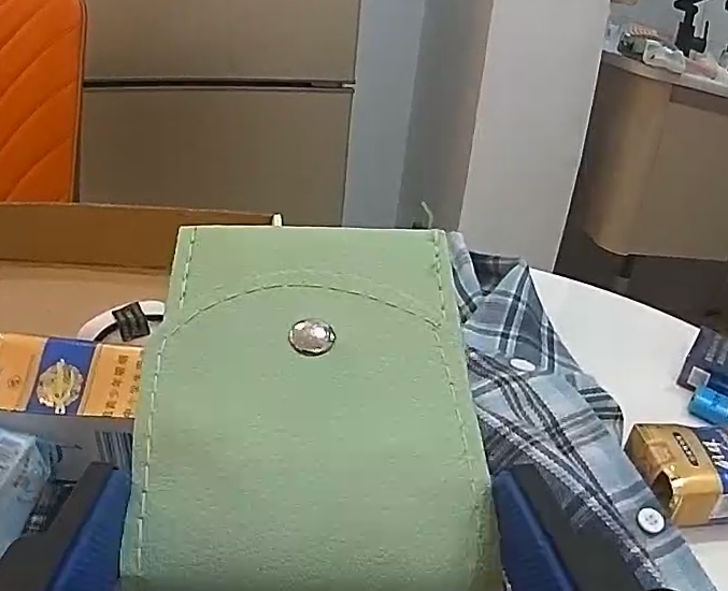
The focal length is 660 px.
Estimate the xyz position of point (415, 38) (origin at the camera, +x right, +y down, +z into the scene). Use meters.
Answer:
(0.134, -0.631, 1.537)

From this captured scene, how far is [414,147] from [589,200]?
17.49 inches

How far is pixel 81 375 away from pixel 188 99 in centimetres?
84.5

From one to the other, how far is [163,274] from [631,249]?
1.22 meters

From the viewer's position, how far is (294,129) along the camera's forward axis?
1.06 metres

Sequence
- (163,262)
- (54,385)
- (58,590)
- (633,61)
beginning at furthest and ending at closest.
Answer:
(633,61) → (163,262) → (54,385) → (58,590)

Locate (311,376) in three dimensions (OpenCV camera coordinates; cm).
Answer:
(-1.1, 1.6, 13.3)

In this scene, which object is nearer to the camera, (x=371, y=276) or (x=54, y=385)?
(x=371, y=276)

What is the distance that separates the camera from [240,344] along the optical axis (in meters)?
0.14

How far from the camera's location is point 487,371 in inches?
11.98

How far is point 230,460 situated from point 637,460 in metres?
0.23

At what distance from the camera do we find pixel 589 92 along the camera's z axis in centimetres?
119.2

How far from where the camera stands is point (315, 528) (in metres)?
0.11

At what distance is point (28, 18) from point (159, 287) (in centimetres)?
38.4

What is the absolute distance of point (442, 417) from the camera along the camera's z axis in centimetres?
12.9

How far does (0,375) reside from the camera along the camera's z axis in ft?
0.83

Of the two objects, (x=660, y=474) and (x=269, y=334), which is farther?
(x=660, y=474)

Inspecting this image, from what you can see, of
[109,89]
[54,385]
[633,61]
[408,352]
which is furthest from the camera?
[633,61]

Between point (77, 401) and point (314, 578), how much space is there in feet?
0.58

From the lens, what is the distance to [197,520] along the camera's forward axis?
0.11 meters

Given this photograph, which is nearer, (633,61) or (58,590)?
(58,590)

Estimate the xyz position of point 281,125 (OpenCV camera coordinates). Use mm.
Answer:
(-134, -281, 1058)

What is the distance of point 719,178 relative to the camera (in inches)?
51.61
